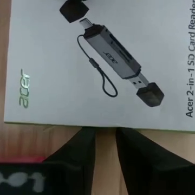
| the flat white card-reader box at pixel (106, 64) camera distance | 3.7 inches. |
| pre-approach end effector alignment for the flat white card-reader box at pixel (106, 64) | Left: 0.1 inches; up: 1.6 inches. |
